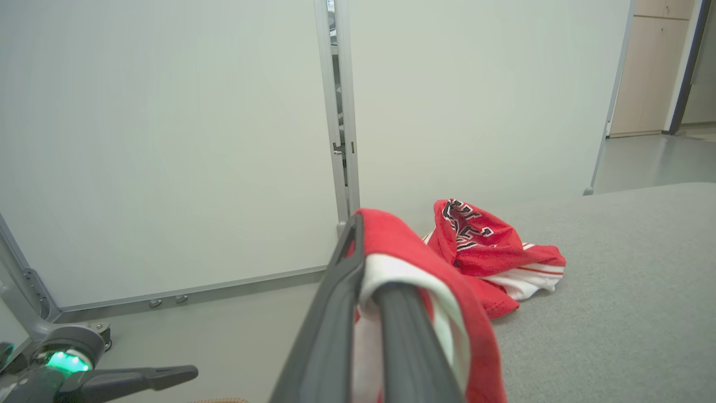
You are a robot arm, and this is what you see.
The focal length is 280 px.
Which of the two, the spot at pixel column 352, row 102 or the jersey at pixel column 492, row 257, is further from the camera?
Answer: spot at pixel column 352, row 102
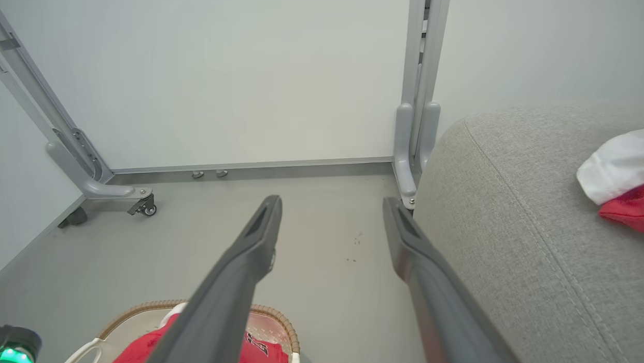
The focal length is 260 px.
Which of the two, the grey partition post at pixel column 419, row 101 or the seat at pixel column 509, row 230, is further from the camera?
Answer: grey partition post
